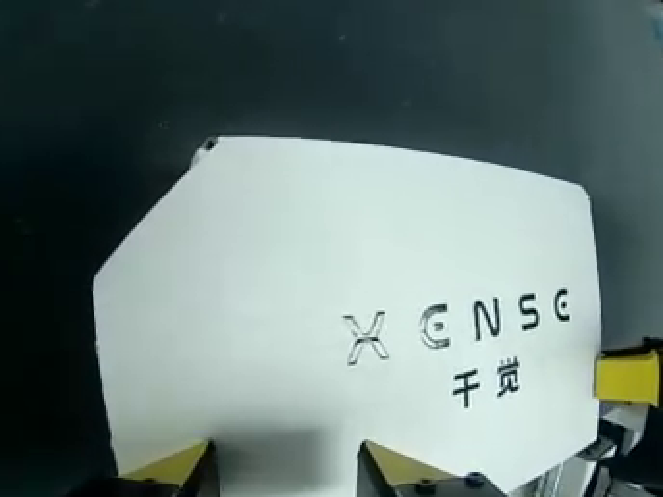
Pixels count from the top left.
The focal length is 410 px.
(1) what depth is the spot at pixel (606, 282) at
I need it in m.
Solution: Close to 0.282 m.
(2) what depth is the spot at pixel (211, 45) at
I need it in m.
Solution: Close to 0.153 m.
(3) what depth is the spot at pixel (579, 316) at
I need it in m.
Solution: Close to 0.190 m.
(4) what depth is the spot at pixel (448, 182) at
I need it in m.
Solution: Close to 0.157 m.
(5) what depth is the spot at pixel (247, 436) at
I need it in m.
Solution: Close to 0.109 m.
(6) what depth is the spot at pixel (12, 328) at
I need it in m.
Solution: Close to 0.115 m.
